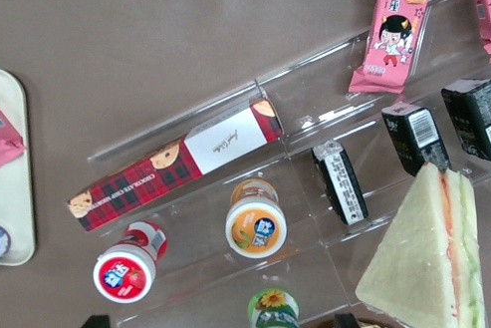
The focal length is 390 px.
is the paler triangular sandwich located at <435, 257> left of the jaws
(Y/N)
N
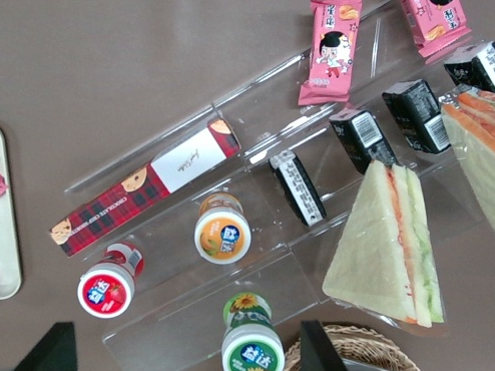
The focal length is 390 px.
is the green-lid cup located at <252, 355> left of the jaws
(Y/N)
N
